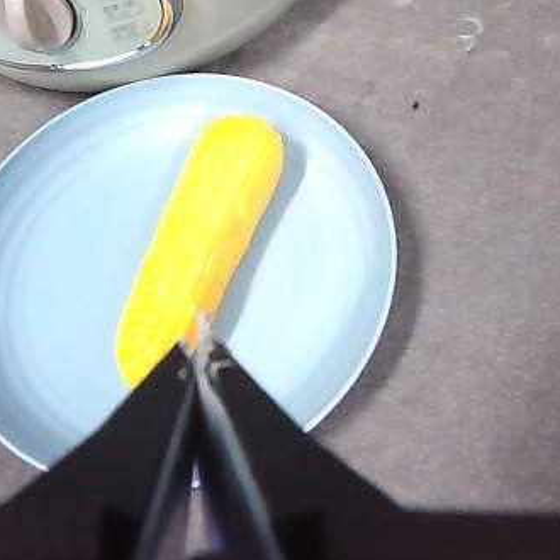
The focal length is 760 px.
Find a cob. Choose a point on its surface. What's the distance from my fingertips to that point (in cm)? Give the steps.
Where the fingertips would meet: pixel (197, 359), depth ~ 13.4 cm
Cob: pixel (201, 245), depth ~ 31.4 cm
Forward = object depth - fingertip depth = 31.4 - 13.4 = 18.0 cm
Right of the fingertips ~ 0.1 cm
Down from the fingertips ~ -1.2 cm
Total distance = sqrt(forward**2 + right**2 + down**2) = sqrt(18.0**2 + 0.1**2 + (-1.2)**2) = 18.0 cm
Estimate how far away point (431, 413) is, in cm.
29.7
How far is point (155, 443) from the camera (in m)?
0.09
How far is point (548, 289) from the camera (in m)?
0.31
